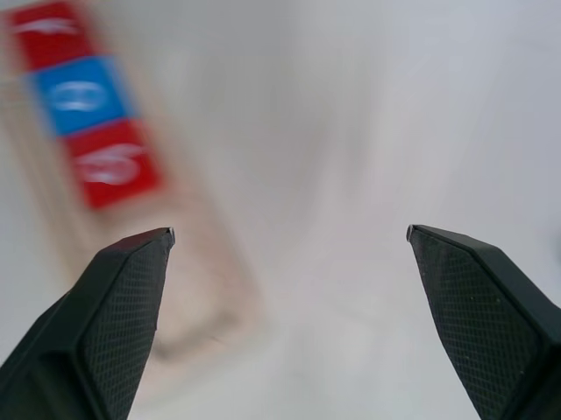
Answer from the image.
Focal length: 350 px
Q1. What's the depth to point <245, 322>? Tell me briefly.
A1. Looks like 0.140 m.

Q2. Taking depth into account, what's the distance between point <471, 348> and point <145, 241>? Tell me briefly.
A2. Somewhere around 0.078 m.

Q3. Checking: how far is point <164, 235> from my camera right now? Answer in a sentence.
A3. I'd estimate 0.097 m.

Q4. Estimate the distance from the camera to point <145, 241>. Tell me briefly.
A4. 0.085 m or so.

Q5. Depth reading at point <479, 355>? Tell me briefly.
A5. About 0.070 m.

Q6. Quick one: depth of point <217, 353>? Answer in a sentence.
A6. I'd say 0.134 m.

